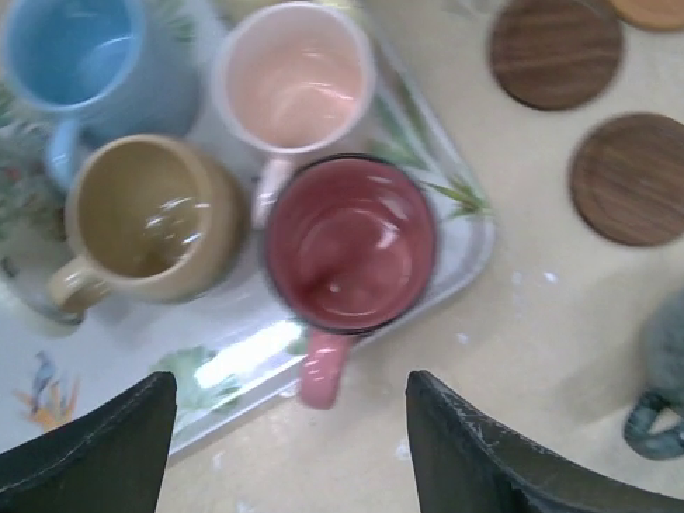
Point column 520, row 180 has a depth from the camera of 0.38 m.
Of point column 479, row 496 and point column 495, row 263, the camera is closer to point column 479, row 496.
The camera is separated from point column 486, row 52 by 0.40 m.
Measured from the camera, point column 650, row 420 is 0.33 m away.
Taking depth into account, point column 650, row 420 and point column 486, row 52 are 0.27 m apart.
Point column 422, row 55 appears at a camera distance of 0.40 m.
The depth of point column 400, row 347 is 0.38 m.
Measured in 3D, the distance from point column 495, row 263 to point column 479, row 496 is 0.31 m.
